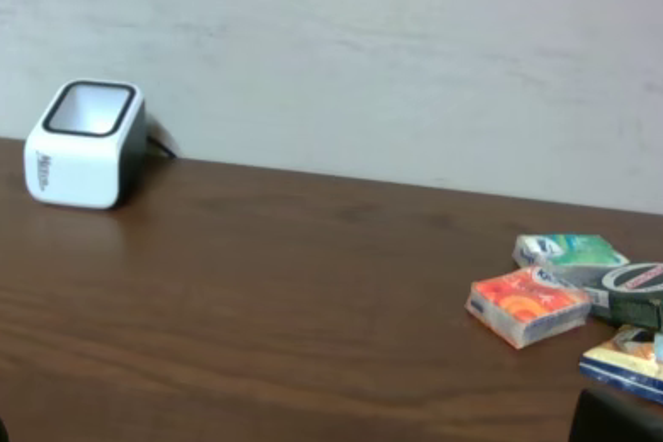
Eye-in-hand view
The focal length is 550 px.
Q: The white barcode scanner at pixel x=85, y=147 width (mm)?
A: 110mm
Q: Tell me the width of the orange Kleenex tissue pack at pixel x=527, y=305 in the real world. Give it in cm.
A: 7.5cm
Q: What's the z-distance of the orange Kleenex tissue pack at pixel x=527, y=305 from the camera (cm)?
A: 38.0cm
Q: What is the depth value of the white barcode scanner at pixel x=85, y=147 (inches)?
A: 19.0in
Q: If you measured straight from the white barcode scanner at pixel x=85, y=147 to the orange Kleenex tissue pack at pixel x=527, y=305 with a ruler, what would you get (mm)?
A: 377mm
